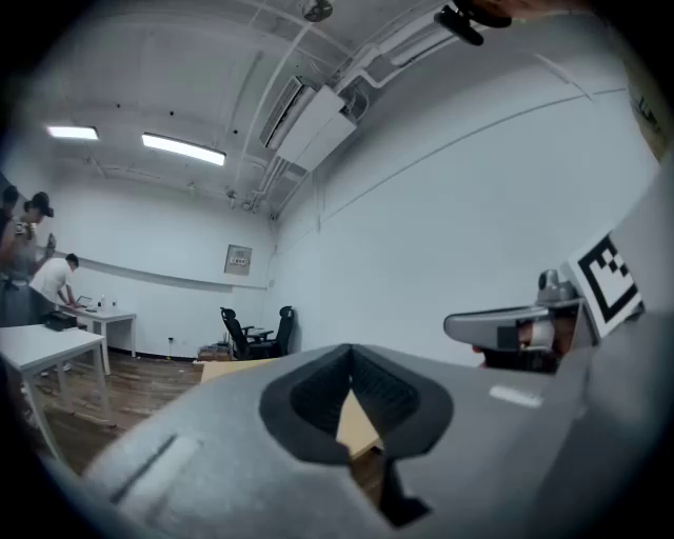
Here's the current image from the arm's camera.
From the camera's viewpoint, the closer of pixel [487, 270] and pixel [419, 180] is pixel [487, 270].
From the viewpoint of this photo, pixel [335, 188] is 1.73 m away.
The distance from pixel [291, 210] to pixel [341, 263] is 1.91 m.
